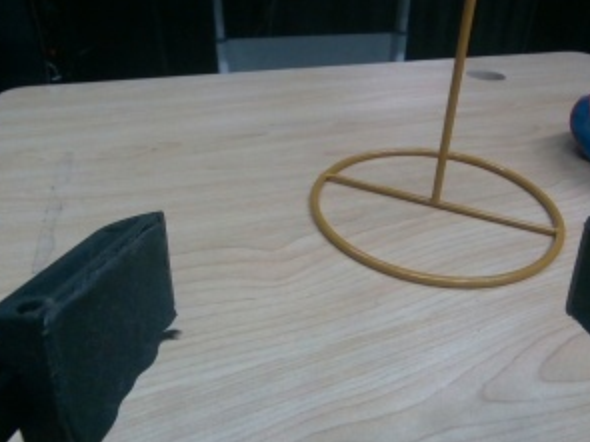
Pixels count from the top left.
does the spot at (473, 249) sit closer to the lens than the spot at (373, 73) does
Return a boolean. true
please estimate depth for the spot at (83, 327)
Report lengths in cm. 6.6 centimeters
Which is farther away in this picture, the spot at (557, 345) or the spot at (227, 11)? the spot at (227, 11)
